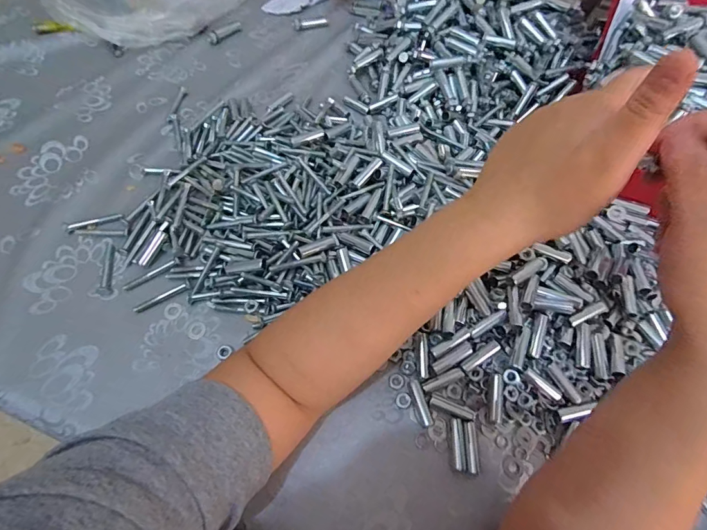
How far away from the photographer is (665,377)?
0.19 metres

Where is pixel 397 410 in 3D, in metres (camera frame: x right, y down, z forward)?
(0.038, 0.126, 0.337)

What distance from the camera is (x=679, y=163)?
176mm

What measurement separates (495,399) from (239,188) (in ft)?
1.05

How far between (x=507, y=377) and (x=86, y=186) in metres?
0.48

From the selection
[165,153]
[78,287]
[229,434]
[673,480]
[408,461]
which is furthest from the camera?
[165,153]

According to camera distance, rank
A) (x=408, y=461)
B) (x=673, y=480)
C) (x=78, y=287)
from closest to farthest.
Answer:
(x=673, y=480), (x=408, y=461), (x=78, y=287)

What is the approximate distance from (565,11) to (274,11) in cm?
40.7

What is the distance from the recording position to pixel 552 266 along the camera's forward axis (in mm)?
374

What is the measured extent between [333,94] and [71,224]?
338 mm

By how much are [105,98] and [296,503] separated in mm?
520

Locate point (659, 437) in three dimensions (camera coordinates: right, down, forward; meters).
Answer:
(0.152, 0.086, 0.192)

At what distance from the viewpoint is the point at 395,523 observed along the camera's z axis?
30.0 cm

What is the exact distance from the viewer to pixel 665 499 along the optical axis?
0.637ft

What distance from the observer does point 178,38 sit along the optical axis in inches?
21.44

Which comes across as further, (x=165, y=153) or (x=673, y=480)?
(x=165, y=153)

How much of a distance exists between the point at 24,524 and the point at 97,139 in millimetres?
429

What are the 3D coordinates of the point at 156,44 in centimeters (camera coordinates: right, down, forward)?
(-27.3, -30.6, 53.7)

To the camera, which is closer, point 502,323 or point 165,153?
point 502,323

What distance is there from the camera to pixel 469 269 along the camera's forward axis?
0.730 feet

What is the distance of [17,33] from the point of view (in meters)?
0.53

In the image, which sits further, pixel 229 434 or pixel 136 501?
pixel 229 434

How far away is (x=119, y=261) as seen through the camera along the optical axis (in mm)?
386
